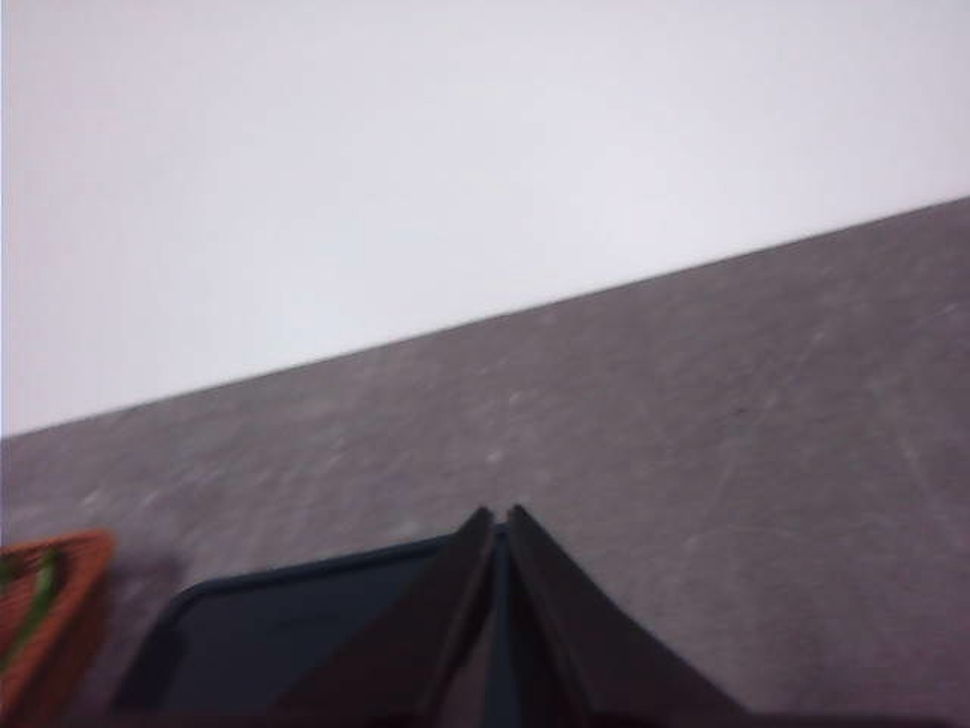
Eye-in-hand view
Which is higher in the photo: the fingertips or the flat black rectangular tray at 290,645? the fingertips
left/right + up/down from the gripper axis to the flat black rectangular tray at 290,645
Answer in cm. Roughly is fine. left: 13, then down: 24
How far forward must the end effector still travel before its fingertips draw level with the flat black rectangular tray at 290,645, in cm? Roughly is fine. 22
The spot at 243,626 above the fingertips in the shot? no
